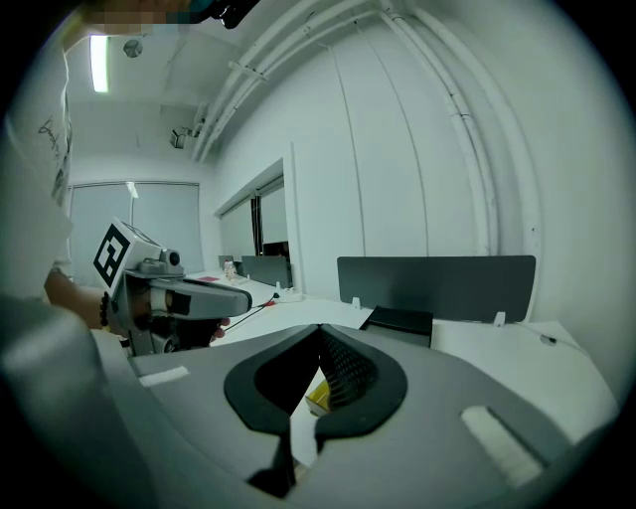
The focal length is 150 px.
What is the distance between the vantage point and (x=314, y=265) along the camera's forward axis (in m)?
0.989

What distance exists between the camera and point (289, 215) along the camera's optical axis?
105.7 centimetres

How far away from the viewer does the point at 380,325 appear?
426 mm

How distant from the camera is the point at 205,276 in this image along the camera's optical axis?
1.782 metres

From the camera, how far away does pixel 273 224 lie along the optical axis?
1.530m

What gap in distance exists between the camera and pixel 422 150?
51.6 centimetres

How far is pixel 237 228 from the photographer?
2032mm

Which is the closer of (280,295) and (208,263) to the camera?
(280,295)

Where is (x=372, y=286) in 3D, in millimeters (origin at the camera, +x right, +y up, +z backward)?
(231, -157, -631)

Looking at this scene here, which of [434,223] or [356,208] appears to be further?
[356,208]

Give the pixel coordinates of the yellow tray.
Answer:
(318, 397)

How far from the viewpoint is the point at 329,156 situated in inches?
32.36

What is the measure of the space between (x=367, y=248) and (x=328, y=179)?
0.466 meters

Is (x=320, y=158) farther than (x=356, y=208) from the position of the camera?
Yes

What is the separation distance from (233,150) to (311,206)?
1.876 m

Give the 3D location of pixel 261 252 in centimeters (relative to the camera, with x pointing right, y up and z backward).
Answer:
(-68.2, -1.0, -170.7)

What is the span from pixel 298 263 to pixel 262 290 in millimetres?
356

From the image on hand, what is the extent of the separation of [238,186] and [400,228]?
1.818m
